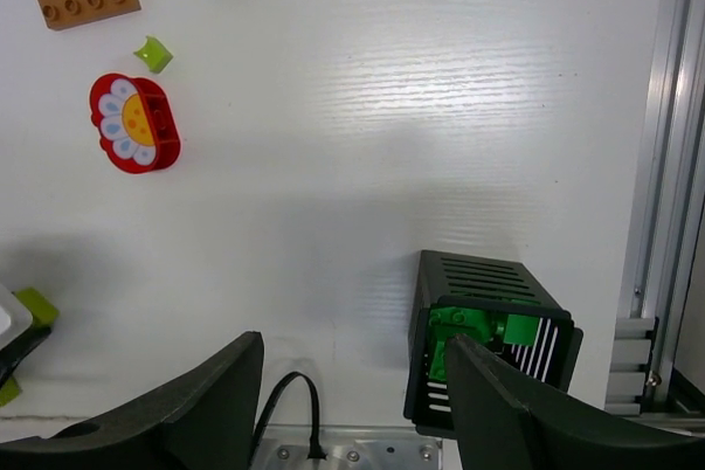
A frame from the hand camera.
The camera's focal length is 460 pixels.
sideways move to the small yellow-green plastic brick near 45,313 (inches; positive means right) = -10.0
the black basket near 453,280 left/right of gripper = right
